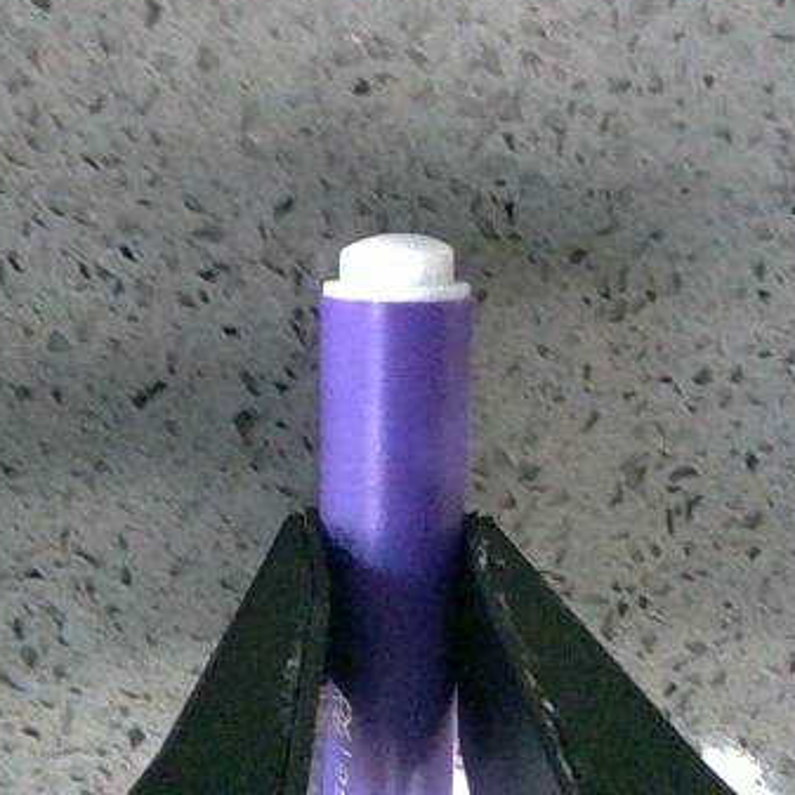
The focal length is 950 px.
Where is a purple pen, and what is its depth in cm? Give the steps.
Location: (397, 317)
Edges: (332, 570), (453, 572)
Apparent size = sqrt((453 - 332)^2 + (572 - 570)^2) = 121 px
Actual size ≈ 1.2 cm
Distance from the camera = focal length * actual size / apparent size = 950 * 1.2 / 121 = 9.4 cm
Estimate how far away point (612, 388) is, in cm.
11.3
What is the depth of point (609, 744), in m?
0.066
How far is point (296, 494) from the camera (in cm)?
10.7
